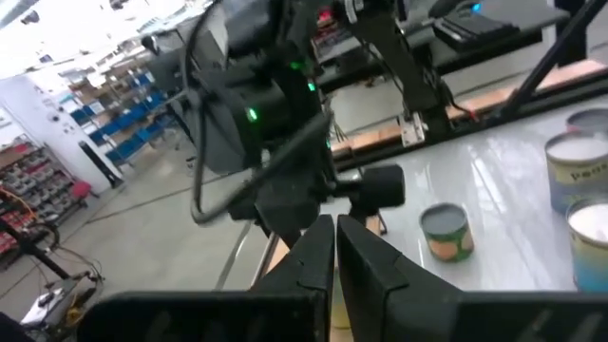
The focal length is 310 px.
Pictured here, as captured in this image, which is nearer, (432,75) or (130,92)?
(432,75)

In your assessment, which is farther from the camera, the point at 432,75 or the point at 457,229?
the point at 432,75

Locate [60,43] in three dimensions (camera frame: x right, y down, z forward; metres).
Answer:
(-3.810, -2.022, 4.706)

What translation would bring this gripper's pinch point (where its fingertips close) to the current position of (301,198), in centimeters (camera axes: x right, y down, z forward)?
(-1.4, 0.1, 14.6)

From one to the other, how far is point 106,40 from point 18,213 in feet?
10.39

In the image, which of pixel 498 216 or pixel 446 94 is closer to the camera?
pixel 498 216

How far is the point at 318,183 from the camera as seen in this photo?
0.899 feet

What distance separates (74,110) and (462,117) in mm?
5971

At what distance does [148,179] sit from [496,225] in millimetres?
5593

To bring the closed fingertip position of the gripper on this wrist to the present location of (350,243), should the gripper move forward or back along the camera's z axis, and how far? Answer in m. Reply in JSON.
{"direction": "back", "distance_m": 0.028}

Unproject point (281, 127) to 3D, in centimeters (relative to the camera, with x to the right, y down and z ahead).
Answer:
(-2.1, -3.9, 26.2)

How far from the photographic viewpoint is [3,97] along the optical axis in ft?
14.42

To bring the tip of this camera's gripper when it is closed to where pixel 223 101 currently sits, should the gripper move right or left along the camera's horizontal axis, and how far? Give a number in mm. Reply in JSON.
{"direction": "left", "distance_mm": 68}

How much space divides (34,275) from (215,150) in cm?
445.5

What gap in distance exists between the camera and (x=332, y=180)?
0.31 metres

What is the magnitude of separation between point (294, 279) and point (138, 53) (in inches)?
244.55

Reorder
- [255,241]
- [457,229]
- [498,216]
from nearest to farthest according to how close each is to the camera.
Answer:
[457,229], [498,216], [255,241]

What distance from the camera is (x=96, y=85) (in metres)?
5.06

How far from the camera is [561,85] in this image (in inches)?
25.07

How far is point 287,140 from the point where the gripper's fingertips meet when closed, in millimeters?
174

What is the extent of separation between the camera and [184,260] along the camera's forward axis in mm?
2591

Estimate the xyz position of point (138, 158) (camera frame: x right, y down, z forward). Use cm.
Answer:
(-315.4, -29.6, 572.8)

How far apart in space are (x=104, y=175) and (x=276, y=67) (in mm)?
6138

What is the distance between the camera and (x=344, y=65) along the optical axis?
1088mm

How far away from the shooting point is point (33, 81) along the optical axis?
15.171ft

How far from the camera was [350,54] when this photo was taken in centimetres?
109.3

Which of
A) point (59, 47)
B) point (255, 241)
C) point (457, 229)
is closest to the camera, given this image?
point (457, 229)
